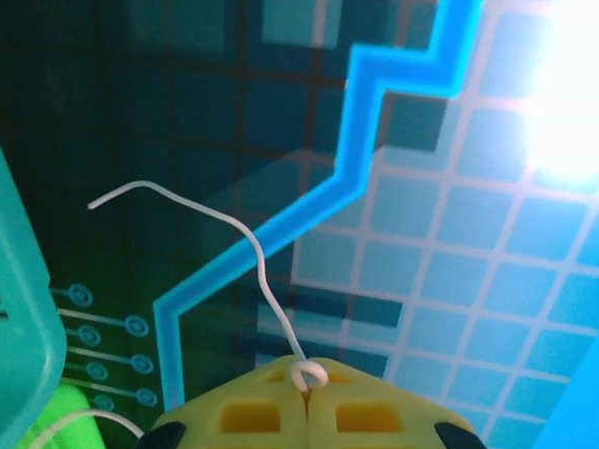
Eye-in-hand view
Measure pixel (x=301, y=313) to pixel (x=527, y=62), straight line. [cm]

Approximately 17.4 cm

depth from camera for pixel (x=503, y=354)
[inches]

Approximately 9.2 in

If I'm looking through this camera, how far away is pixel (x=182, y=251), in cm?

Approximately 24.1 cm

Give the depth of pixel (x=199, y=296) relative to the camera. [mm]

Approximately 255 mm

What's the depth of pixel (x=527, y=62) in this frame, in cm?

Approximately 16.5 cm

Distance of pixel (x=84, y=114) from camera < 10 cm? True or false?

False

